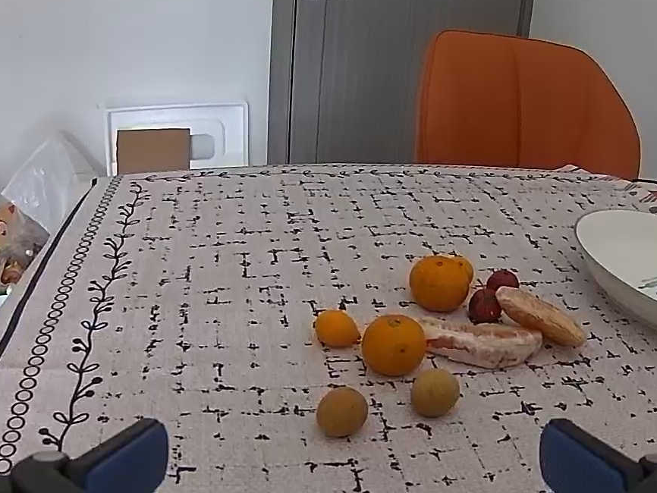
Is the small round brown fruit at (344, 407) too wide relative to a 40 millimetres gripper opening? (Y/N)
N
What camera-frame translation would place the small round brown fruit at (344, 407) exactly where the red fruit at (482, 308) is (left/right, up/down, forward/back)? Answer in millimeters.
95 millimetres to the right, 48 millimetres up, 104 millimetres forward
